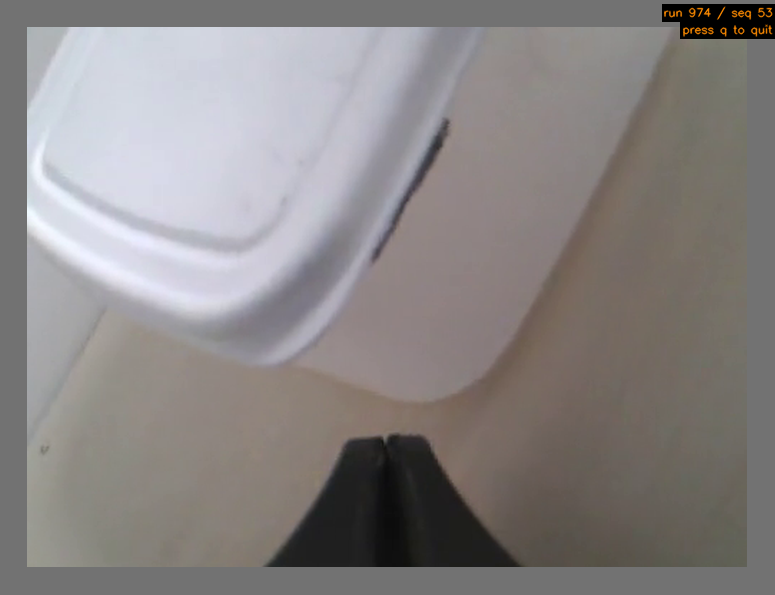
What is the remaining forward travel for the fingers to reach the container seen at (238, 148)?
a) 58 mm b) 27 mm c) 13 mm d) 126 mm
b
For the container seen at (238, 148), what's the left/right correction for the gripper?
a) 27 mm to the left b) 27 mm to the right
a
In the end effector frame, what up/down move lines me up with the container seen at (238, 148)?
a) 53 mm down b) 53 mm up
b
